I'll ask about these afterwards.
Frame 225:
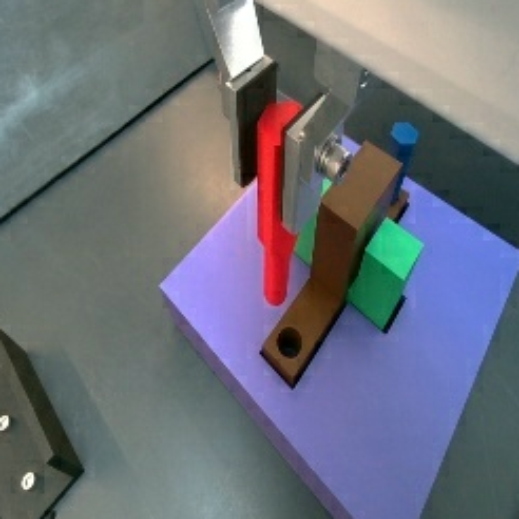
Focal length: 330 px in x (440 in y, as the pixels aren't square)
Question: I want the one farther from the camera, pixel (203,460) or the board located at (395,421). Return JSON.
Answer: {"value": "pixel (203,460)"}

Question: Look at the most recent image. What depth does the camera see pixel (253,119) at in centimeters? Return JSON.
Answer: {"value_cm": 13.9}

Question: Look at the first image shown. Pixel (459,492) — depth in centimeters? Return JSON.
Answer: {"value_cm": 25.9}

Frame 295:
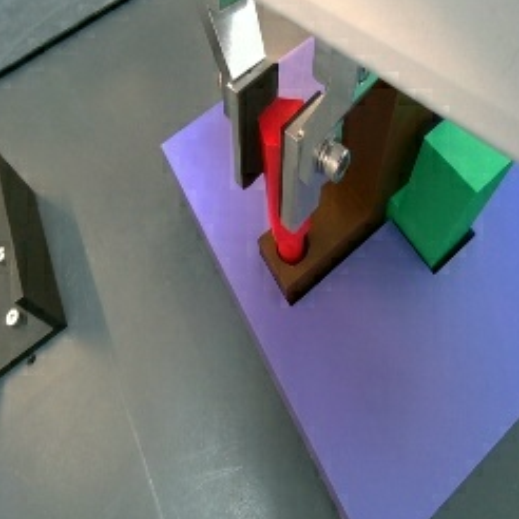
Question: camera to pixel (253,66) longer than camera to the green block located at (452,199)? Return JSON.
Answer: {"value": false}

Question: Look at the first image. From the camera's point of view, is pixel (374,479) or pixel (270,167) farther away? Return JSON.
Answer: {"value": "pixel (374,479)"}

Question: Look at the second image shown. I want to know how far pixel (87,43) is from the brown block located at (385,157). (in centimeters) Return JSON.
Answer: {"value_cm": 37.0}

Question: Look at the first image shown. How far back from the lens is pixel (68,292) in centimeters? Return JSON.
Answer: {"value_cm": 35.3}

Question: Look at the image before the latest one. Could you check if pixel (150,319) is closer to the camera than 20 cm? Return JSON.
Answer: {"value": false}

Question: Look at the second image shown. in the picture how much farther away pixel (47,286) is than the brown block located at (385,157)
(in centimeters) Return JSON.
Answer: {"value_cm": 9.8}

